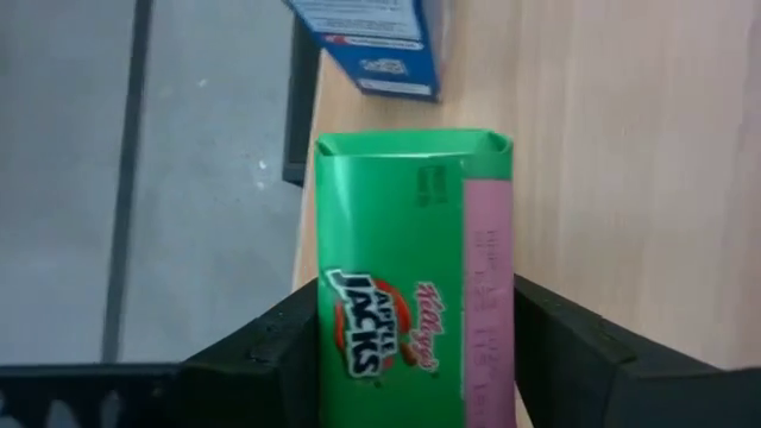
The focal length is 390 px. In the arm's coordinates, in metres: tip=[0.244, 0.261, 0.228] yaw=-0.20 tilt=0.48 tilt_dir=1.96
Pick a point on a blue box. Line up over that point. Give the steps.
Blue box: at (384, 39)
Where the gripper would land: (419, 284)
Gap right in the picture ≈ -0.012 m
Gap up in the picture ≈ 0.076 m
Picture right, in the arm's axes = (cos(yaw), sin(yaw)) = (cos(-0.20), sin(-0.20)) = (0.980, -0.199)
Picture up, in the arm's axes = (-sin(yaw), cos(yaw)) = (0.199, 0.980)
Move = gap right × picture right + gap up × picture up = -0.012 × (0.980, -0.199) + 0.076 × (0.199, 0.980) = (0.003, 0.077) m
Target = tip + move = (0.244, 0.261) + (0.003, 0.077) = (0.247, 0.338) m
Length of the move = √(0.003² + 0.077²) = 0.077 m
Already lined up (within 0.02 m)? 0.077 ≥ 0.02, so no
